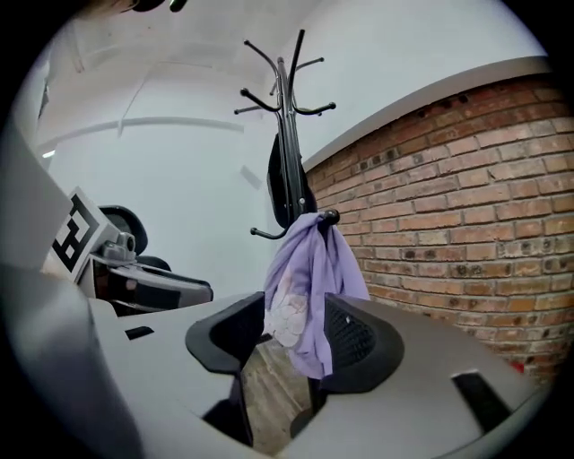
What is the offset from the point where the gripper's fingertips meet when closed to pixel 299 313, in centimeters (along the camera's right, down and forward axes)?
(1.8, 6.4, 6.0)

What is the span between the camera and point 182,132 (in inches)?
33.92

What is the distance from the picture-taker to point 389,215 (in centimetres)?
47.5

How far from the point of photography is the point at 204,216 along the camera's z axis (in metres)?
0.943

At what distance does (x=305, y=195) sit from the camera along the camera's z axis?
0.296m

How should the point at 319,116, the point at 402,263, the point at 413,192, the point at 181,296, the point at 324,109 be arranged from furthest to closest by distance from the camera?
1. the point at 319,116
2. the point at 402,263
3. the point at 413,192
4. the point at 324,109
5. the point at 181,296

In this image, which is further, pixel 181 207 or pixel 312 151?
pixel 181 207

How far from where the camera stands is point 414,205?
389mm

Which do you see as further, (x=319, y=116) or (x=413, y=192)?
(x=319, y=116)

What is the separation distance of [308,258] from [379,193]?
51.1 cm

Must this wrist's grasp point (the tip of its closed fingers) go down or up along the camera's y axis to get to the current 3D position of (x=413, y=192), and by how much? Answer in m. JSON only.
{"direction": "up", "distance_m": 0.183}

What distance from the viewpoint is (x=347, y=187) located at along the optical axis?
0.644 metres

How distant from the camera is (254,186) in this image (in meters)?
1.160

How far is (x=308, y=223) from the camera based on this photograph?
0.192 m

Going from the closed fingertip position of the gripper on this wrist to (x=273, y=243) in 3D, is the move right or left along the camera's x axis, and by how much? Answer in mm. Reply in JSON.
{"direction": "left", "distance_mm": 145}

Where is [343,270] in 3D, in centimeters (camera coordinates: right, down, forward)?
(7.7, 6.2, 18.6)

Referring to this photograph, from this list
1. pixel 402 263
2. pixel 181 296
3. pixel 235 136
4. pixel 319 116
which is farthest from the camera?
pixel 235 136

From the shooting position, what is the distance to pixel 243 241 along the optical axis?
106.9cm

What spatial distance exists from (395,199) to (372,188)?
0.115 m

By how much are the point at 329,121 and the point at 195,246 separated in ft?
3.797

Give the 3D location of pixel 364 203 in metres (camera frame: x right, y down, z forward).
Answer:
(0.335, -0.113, 0.570)

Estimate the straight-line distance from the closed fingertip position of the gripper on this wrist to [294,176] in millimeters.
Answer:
253

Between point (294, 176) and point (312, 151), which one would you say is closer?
point (294, 176)

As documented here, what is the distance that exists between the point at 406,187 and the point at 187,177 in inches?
54.24

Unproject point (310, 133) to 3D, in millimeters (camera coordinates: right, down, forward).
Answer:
(103, -501, 627)

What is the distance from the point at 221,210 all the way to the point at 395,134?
118.3cm

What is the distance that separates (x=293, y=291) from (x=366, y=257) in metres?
0.526
